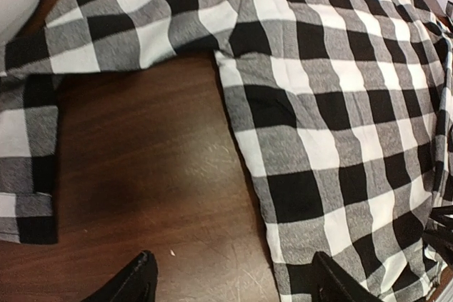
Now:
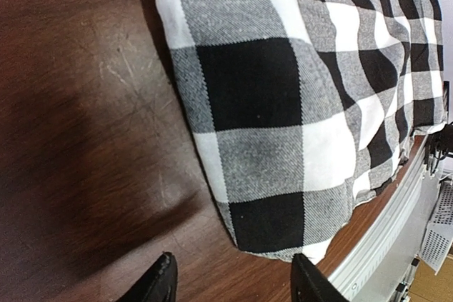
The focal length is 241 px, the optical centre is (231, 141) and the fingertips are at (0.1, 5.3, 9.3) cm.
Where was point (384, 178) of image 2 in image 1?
[413, 297]
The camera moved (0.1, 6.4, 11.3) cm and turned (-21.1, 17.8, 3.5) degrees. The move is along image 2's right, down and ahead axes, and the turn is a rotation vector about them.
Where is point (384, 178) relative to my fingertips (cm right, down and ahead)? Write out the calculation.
In image 1: (413, 297)
Lens distortion: too large to triangulate
Depth by eye ≈ 20.6 cm
Right of the camera ≈ 15.4 cm
Down from the camera ≈ 3.7 cm
Offset = (right, down, depth) − fingertips = (15.4, 3.7, 20.6) − (0.1, 5.3, 9.3) = (15.3, -1.6, 11.3) cm
Would closing now pinch that exact spot? no
